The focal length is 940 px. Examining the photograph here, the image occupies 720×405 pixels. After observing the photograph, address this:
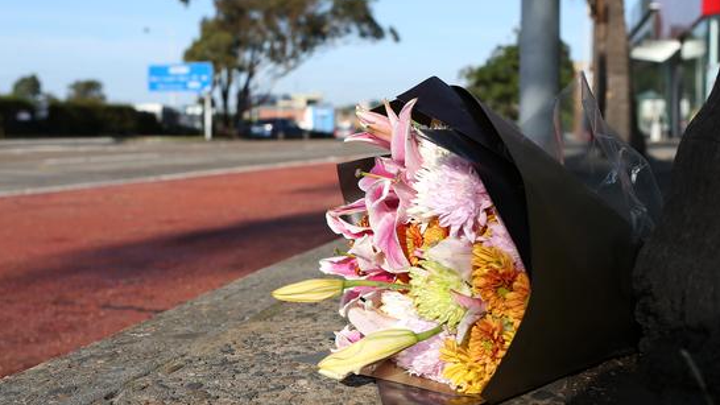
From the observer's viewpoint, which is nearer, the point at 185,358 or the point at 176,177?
the point at 185,358

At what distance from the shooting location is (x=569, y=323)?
211 cm

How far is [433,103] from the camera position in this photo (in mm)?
2257

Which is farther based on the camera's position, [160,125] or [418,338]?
[160,125]

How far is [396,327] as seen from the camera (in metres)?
2.21

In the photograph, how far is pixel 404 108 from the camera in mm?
2223

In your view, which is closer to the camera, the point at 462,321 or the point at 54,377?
the point at 462,321

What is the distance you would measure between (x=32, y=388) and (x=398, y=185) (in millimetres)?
1150

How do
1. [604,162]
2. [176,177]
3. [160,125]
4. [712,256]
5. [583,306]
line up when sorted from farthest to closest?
[160,125], [176,177], [604,162], [583,306], [712,256]

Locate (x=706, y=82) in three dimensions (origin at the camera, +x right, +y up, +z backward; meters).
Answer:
(9.66, 3.35, -26.20)

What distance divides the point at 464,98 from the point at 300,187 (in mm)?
11350

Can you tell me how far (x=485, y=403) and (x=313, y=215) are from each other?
7350 millimetres

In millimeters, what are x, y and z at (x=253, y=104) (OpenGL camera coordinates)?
(-6545, 6015, -57929)

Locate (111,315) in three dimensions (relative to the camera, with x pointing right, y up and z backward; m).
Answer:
(-1.25, -0.57, -4.69)

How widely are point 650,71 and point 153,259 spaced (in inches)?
1710

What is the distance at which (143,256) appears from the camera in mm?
6756

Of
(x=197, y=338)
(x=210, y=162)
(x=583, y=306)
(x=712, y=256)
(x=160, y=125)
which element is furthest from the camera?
(x=160, y=125)

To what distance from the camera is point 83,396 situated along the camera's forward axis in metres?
2.40

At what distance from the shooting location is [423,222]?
2214 mm

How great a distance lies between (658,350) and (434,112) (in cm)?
74

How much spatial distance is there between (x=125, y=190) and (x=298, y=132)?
4647cm

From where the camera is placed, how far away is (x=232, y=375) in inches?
99.5

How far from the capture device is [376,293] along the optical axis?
2.36m
